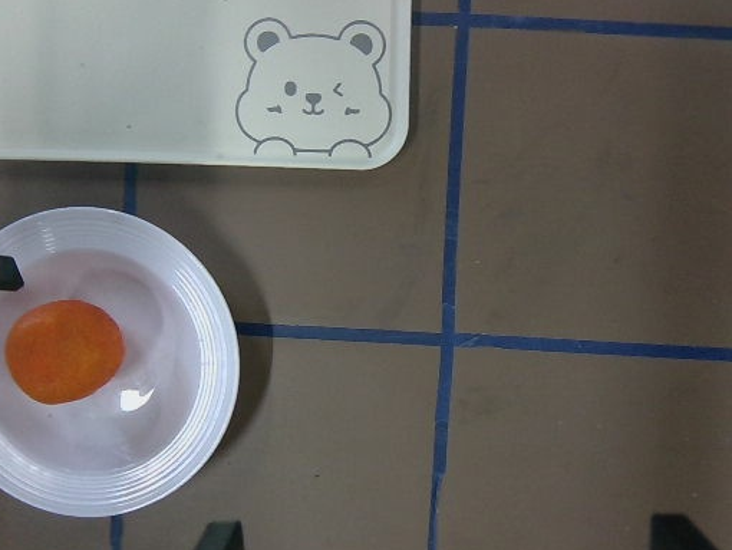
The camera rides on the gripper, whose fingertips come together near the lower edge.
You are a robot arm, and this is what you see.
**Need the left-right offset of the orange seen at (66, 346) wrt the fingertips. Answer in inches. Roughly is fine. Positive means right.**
-9

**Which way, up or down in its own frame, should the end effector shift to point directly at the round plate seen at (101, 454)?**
down

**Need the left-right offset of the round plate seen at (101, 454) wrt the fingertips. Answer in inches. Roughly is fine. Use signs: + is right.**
-9

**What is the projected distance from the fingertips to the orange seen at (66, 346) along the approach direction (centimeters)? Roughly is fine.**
28

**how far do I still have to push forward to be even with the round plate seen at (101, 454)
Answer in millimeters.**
334

